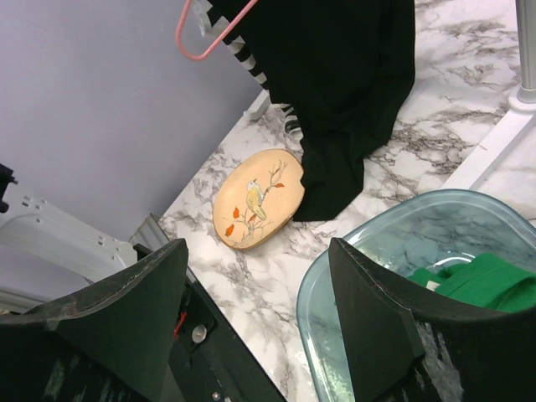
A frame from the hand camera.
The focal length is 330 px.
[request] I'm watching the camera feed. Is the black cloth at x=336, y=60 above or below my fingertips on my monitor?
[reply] above
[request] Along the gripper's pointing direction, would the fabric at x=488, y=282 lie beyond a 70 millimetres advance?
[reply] no
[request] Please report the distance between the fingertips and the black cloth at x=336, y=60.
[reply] 412 millimetres
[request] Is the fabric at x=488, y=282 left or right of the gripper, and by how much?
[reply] right 186 millimetres
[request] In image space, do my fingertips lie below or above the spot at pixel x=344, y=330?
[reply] above
